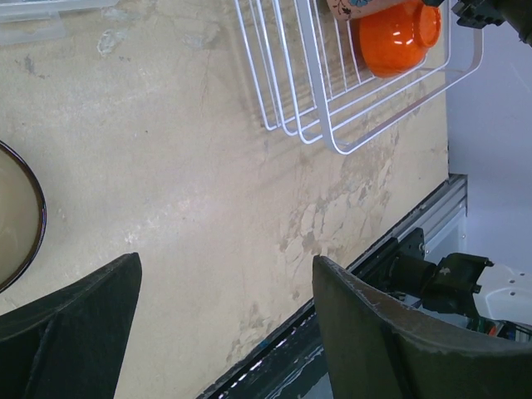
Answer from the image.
Q: Which way must the camera pan, left or right, for the orange bowl at (398, 32) to arrive at the middle of the frame?
A: right
Q: Scanning sideways across the image, starting from which edge, right or left, would the orange bowl at (398, 32) turn up later?
A: left
